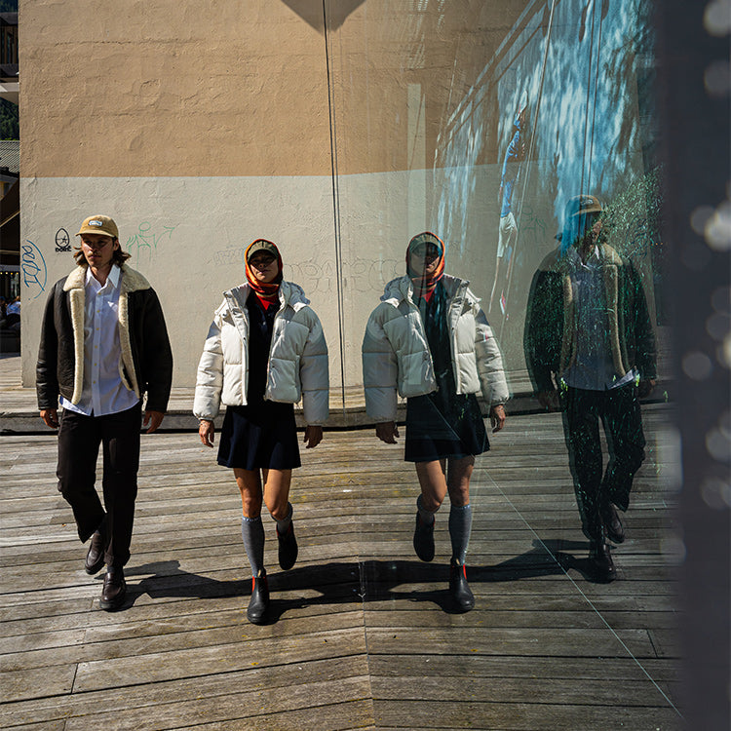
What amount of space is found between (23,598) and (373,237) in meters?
3.05

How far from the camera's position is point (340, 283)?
2.65 meters

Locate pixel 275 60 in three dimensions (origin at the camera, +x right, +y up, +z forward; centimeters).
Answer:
(-109, 367, 843)

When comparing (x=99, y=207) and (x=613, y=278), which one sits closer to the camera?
(x=613, y=278)

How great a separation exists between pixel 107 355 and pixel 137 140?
19.0 feet

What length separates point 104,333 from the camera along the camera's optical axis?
3506 millimetres

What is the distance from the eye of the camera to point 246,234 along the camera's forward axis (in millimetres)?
8562

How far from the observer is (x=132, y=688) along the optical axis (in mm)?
2645

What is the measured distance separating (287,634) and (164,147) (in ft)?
22.7

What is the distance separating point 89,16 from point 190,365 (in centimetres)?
436

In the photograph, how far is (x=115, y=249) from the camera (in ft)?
11.9

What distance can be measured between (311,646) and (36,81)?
807 cm

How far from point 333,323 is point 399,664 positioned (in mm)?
7461

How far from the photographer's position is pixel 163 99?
8430mm

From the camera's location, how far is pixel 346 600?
3371 millimetres

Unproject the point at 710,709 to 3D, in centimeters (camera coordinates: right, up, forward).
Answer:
(10, -10, 20)

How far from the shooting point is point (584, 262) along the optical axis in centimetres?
38

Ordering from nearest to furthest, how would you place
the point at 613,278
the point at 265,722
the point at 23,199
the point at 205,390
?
1. the point at 613,278
2. the point at 265,722
3. the point at 205,390
4. the point at 23,199

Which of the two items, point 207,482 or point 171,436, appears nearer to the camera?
point 207,482

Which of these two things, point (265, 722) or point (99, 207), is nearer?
point (265, 722)

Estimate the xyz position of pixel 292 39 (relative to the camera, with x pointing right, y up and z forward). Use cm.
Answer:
(-87, 392, 842)

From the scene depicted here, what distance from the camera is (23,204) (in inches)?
331

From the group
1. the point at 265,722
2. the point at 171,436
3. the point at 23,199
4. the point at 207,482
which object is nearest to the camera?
the point at 265,722
